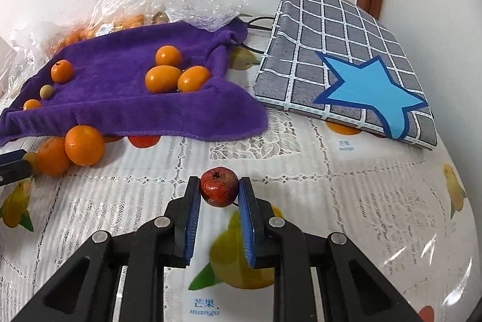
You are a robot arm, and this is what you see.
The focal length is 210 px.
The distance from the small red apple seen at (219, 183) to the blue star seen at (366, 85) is 8.3 inches.
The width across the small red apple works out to 0.8 inches.
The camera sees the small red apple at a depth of 4.1 inches.
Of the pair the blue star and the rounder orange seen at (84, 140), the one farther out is the blue star.
